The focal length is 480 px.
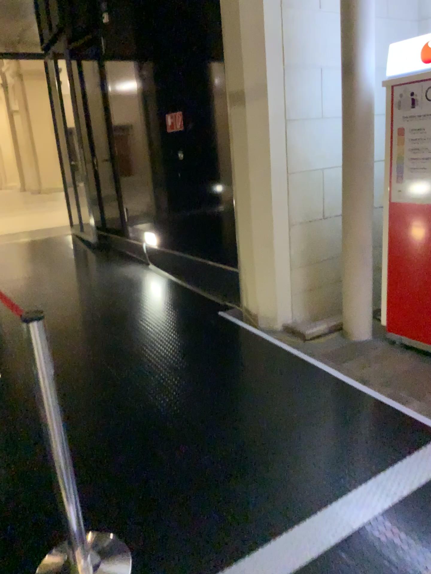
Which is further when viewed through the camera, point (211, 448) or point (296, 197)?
point (296, 197)

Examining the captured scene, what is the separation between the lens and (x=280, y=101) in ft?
11.6

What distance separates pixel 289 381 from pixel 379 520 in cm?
111

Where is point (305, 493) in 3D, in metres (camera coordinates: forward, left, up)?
(2.06, -0.39, -0.91)

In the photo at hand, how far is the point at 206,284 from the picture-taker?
4.32 meters

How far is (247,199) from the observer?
12.2 ft

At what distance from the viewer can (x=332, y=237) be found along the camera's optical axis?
4.12 meters

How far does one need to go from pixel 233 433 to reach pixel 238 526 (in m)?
0.61

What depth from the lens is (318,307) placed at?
415 cm

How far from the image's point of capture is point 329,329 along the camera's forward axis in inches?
154

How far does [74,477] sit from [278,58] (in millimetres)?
3025

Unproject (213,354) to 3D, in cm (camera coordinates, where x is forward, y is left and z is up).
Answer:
(333, 1, -51)

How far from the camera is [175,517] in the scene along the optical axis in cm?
197

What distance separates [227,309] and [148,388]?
4.67 ft

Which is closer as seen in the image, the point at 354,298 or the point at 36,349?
the point at 36,349

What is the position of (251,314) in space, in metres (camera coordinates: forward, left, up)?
(4.04, -0.31, -0.28)

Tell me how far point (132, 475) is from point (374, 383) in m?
1.60

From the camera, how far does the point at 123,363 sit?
327 cm

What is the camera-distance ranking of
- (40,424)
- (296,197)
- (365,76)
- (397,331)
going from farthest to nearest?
(296,197)
(397,331)
(365,76)
(40,424)

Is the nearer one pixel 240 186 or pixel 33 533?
pixel 33 533

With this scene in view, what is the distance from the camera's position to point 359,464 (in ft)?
7.27

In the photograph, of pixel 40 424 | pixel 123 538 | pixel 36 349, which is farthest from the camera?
pixel 40 424

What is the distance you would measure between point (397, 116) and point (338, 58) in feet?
2.56
